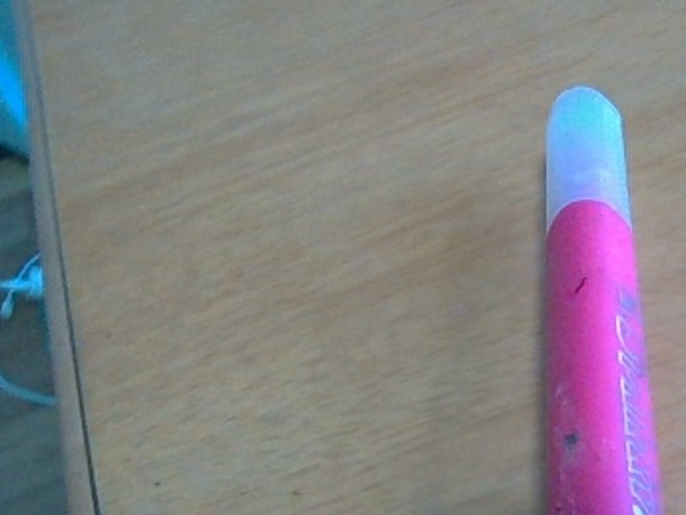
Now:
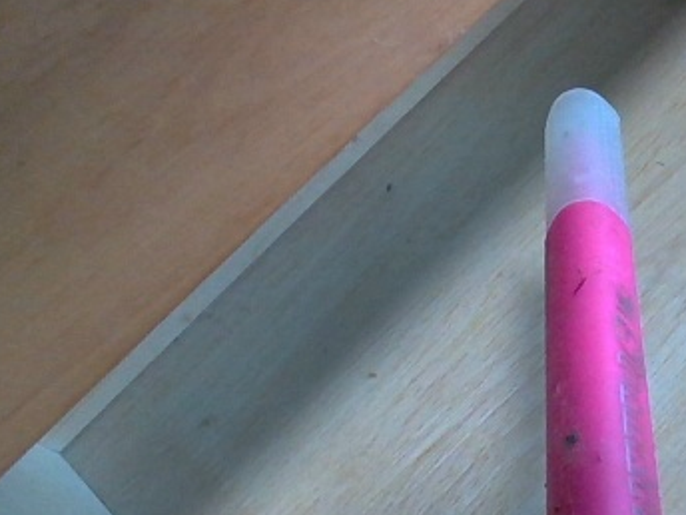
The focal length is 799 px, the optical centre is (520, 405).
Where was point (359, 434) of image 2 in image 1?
out of view
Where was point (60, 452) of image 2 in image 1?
out of view
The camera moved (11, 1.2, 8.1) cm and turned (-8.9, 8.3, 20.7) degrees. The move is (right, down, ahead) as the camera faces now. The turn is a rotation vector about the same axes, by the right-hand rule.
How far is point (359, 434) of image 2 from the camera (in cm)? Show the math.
In image 1: out of view, so can't triangulate
Depth ≈ 24.2 cm
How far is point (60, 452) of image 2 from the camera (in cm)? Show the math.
In image 1: out of view, so can't triangulate
Depth ≈ 25.1 cm
